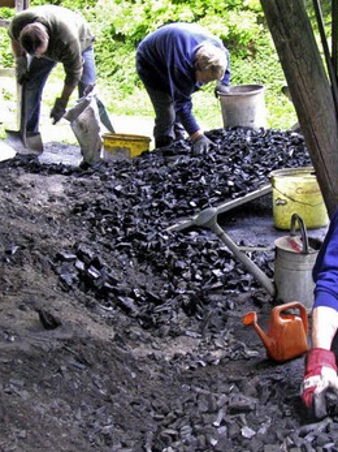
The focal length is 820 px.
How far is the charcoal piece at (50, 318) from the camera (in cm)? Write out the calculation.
Edges: (36, 309), (60, 326)
Real span ≈ 15.6 cm
Apparent span = √((60 - 36)² + (326 - 309)²) = 29 px
Distance from the camera = focal length × real span / apparent span = 820 × 15.6 / 29 = 441.1 cm
